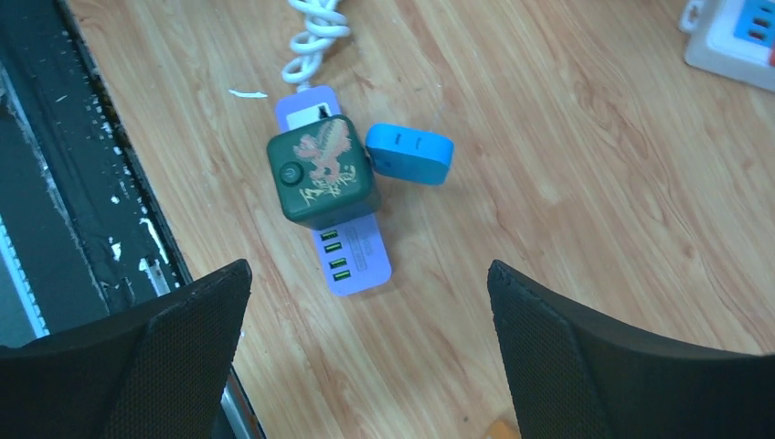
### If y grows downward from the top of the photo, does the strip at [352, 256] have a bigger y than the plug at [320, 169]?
yes

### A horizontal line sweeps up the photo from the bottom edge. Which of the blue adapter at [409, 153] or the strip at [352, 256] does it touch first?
the strip

